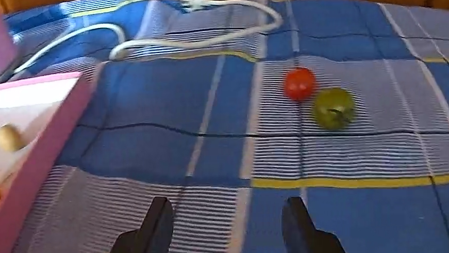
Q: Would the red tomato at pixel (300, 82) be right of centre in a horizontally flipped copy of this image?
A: No.
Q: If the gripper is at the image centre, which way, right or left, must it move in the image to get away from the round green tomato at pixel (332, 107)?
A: Left.
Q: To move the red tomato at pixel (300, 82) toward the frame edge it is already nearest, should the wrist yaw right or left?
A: Left.
